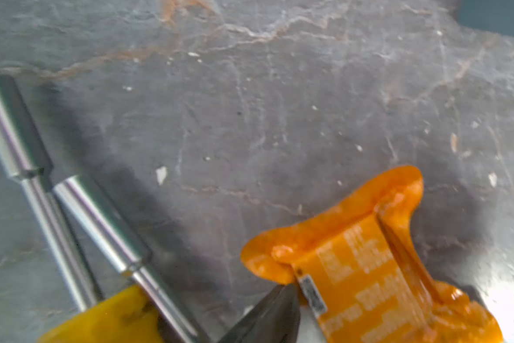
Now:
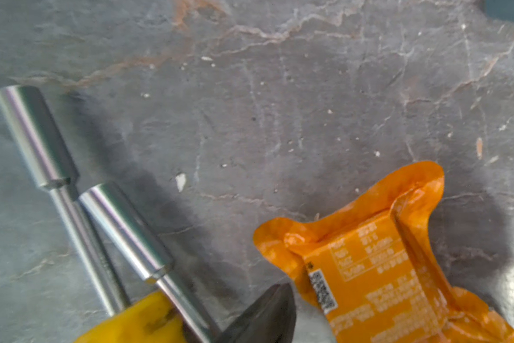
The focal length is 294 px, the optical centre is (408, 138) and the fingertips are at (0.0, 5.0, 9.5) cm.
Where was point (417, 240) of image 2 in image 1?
[400, 239]
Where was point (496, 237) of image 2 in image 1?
[469, 226]
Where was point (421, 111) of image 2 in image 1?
[400, 109]
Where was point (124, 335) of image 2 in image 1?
[98, 327]
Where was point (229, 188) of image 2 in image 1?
[211, 181]
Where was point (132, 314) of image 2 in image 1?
[107, 306]
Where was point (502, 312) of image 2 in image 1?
[482, 301]
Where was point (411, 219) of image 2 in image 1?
[394, 220]
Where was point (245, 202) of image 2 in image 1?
[228, 194]
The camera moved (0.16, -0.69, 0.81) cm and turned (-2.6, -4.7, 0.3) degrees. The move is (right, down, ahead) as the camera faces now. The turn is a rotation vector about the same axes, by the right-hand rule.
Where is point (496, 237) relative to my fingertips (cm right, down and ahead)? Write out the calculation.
Same point in image 1: (469, 226)
Lens distortion: small
Without the rotation = (469, 226) rotated by (2.6, 4.7, -0.3) degrees = (494, 213)
Parallax in y = 213 - 237 = -24 px
Pixels from centre = 213 - 138 = 75 px
Depth = (focal length · move down - pixels from centre · move ahead) / parallax = (294 · (-0.69) - 75 · 0.81) / (-24) = (-202.86 - 60.75) / (-24) = -263.61 / (-24) = 11.0 cm
Right of the camera ≈ 3.3 cm
Down from the camera ≈ 3.5 cm
Offset = (right, down, depth) - fingertips = (3.3, 3.5, 11.0) - (0.0, 5.0, 9.5) = (3.3, -1.5, 1.5) cm
Between the fingers? no
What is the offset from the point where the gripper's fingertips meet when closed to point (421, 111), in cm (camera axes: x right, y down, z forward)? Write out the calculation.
Same point in image 1: (400, 109)
Lens distortion: small
Without the rotation = (400, 109) rotated by (2.6, 4.7, -0.3) degrees = (424, 95)
Parallax in y = 95 - 111 = -16 px
Pixels from centre = 95 - 138 = -43 px
Depth = (focal length · move down - pixels from centre · move ahead) / parallax = (294 · (-0.69) - (-43) · 0.81) / (-16) = (-202.86 - (-34.83)) / (-16) = -168.03 / (-16) = 10.5 cm
Right of the camera = (x - centre x) · depth / focal length = (421 - 408) · 10.5 / 294 = 0.5 cm
Down from the camera = (y - centre y) · depth / focal length = (111 - 138) · 10.5 / 294 = -1.0 cm
Offset = (right, down, depth) - fingertips = (0.5, -1.0, 10.5) - (0.0, 5.0, 9.5) = (0.5, -6.0, 1.0) cm
Between the fingers? no
